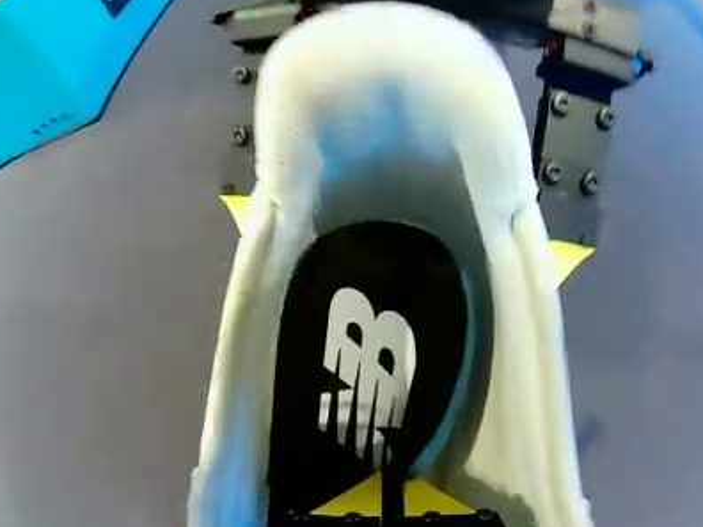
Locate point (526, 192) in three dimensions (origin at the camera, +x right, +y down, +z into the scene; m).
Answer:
(0.033, -0.015, 0.066)

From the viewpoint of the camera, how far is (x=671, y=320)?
14.1 cm

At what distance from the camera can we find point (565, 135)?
0.290 ft

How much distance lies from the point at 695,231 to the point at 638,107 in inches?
3.70

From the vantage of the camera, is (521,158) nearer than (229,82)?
Yes

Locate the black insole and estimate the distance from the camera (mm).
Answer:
(364, 357), 107 mm

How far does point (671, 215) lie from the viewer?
15.9cm

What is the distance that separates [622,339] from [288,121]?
0.17m

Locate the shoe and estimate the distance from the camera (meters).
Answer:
[398,130], 0.067 meters

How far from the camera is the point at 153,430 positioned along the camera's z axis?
0.15 meters

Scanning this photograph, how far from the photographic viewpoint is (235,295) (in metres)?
0.07

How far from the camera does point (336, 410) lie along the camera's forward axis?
10.4 centimetres

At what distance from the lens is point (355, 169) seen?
80 millimetres

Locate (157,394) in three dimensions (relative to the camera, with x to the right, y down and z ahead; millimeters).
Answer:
(-94, 57, 154)

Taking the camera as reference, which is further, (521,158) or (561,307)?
(561,307)

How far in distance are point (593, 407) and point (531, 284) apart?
0.380 feet

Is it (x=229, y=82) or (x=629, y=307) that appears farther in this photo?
(x=229, y=82)

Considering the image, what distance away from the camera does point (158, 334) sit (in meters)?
0.16

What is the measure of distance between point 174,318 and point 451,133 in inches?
5.95
